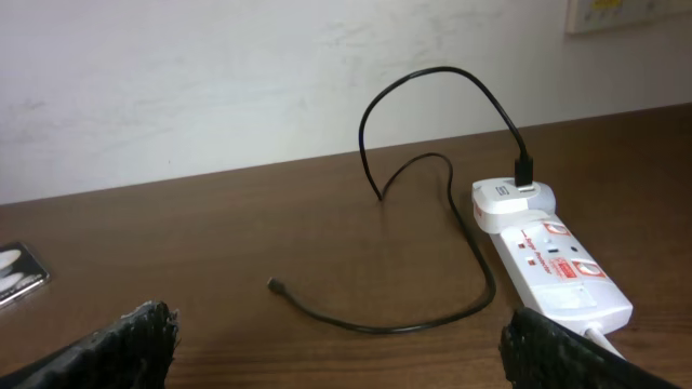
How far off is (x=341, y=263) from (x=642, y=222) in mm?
317

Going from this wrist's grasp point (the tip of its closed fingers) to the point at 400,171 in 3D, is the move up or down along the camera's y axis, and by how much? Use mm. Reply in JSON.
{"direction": "up", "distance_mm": 70}

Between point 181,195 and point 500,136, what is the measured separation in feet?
1.81

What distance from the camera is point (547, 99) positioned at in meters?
0.59

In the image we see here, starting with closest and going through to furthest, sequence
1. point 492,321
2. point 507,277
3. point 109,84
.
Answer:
point 492,321 → point 507,277 → point 109,84

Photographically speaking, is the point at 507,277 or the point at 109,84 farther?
the point at 109,84

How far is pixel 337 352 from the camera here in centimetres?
28.4

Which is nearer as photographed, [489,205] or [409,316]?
[409,316]

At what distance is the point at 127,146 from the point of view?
25.06 inches

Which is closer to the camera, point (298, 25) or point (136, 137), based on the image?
point (298, 25)

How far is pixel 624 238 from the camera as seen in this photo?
344 millimetres

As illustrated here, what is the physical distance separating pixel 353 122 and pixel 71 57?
0.47 m

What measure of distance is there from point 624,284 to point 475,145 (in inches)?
12.90

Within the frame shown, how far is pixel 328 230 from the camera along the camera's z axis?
1.435 feet

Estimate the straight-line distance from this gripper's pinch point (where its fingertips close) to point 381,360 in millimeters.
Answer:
204

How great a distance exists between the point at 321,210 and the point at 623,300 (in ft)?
1.09

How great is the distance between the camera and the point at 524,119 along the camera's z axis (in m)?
0.61

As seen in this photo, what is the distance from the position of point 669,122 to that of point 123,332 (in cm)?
74.4

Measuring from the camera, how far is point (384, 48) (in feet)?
1.82

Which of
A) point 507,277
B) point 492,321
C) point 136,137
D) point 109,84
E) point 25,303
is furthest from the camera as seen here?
point 136,137

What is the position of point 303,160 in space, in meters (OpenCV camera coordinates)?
(-0.073, -0.061, 0.642)

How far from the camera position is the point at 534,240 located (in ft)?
1.05

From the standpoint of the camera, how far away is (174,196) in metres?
0.60

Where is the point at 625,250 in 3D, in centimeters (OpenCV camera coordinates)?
(26.8, 5.4, 33.0)

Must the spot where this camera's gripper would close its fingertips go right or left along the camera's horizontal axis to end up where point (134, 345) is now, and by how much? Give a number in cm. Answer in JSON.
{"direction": "left", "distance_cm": 4.6}

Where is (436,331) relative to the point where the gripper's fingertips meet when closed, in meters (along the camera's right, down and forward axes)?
(0.077, 0.078, 0.193)

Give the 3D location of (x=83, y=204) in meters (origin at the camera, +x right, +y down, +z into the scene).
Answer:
(-0.473, 0.020, 0.634)
